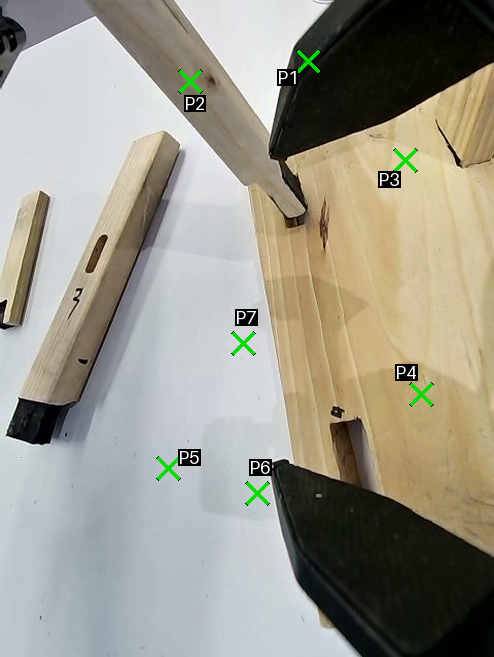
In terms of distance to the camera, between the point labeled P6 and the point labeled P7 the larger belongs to the point labeled P7.
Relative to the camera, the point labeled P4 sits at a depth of 127 mm.
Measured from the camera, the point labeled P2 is 112 mm away.
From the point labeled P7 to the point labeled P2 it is 131 mm.
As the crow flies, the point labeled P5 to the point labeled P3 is 216 mm.
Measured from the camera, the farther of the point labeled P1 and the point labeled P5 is the point labeled P5.
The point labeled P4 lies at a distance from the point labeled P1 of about 119 mm.
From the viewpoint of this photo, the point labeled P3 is 162 mm away.
